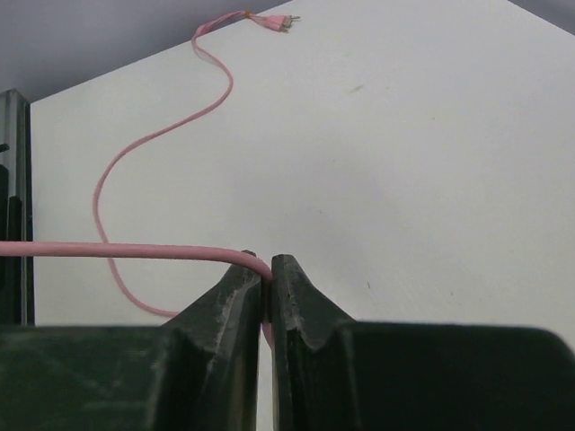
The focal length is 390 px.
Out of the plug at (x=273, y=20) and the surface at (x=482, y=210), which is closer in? The surface at (x=482, y=210)
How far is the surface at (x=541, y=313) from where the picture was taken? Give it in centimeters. 30.9cm
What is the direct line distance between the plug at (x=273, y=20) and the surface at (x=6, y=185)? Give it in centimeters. 45.0cm
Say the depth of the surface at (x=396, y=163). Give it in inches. 16.3in
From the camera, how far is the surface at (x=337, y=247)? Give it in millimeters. 369mm
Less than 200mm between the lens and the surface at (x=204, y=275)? No
